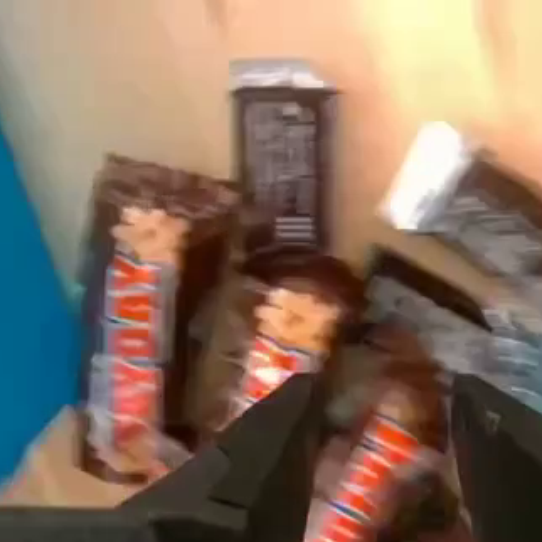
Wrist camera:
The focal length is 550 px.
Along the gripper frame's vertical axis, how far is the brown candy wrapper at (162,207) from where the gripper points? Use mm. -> up by 29
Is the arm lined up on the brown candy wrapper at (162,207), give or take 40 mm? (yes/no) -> No.
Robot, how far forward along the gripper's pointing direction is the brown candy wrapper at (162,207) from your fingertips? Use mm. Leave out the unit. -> 57
